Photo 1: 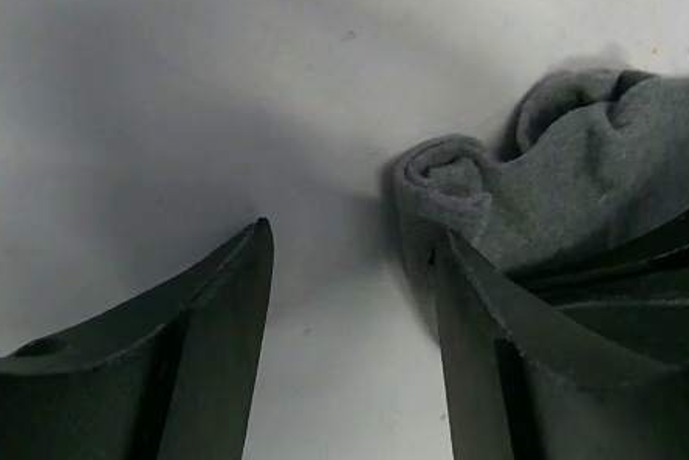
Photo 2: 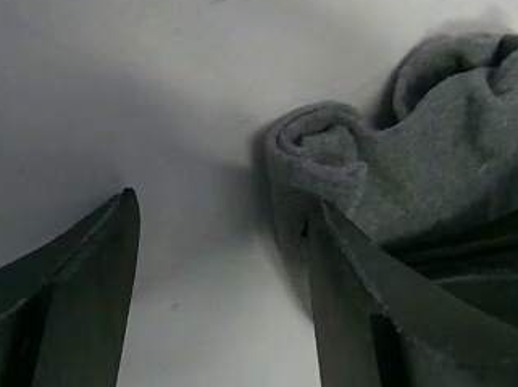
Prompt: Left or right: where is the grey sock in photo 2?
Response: right

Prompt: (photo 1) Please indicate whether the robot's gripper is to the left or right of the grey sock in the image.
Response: left

